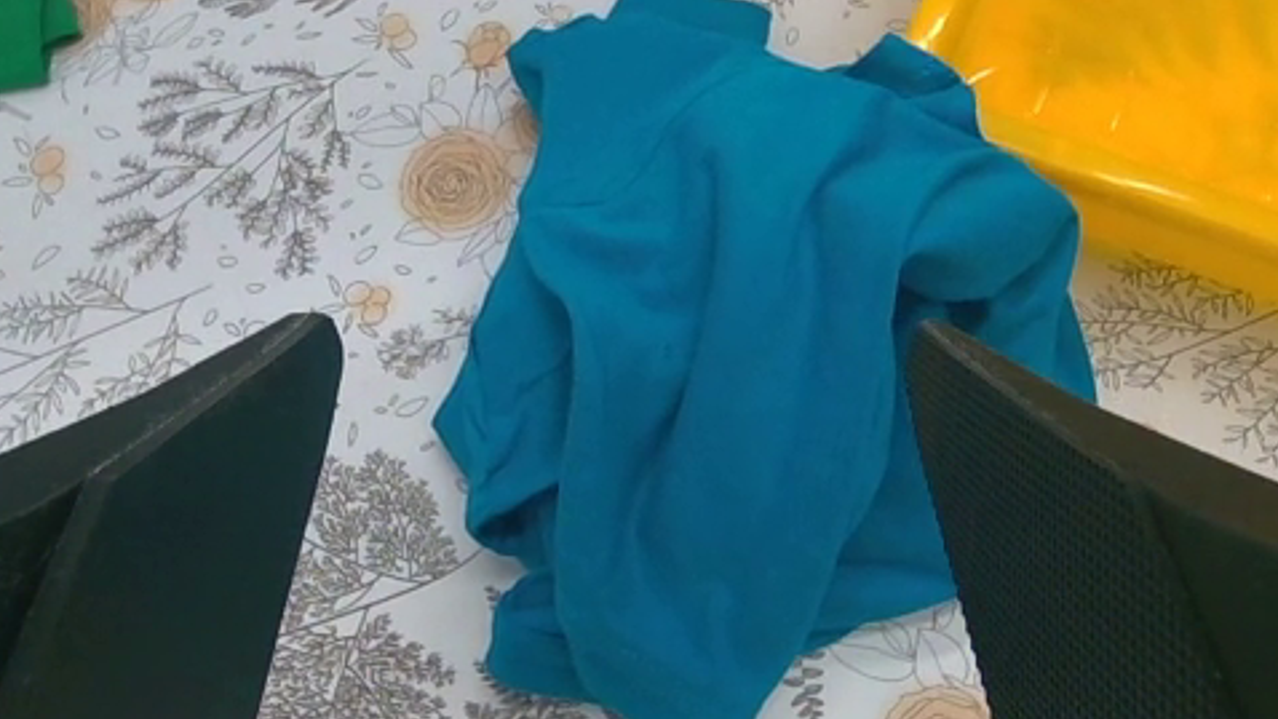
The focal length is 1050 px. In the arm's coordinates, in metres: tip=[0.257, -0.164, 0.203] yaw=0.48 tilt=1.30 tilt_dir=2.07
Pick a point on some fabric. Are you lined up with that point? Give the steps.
Fabric: pixel (677, 420)
Going straight down, the gripper lands at: (647, 492)
Error right in the image ≈ 0.008 m
Error up in the image ≈ 0.016 m
Image right, in the arm's axes = (cos(yaw), sin(yaw)) = (cos(0.48), sin(0.48)) = (0.887, 0.462)
Image up, in the arm's axes = (-sin(yaw), cos(yaw)) = (-0.462, 0.887)
Move = error right × image right + error up × image up = 0.008 × (0.887, 0.462) + 0.016 × (-0.462, 0.887) = (0.000, 0.018) m
New position = tip + move = (0.257, -0.164) + (0.000, 0.018) = (0.257, -0.146) m
Distance to move = √(0.000² + 0.018²) = 0.018 m
Lined up (within 0.02 m)? 0.018 < 0.02, so yes
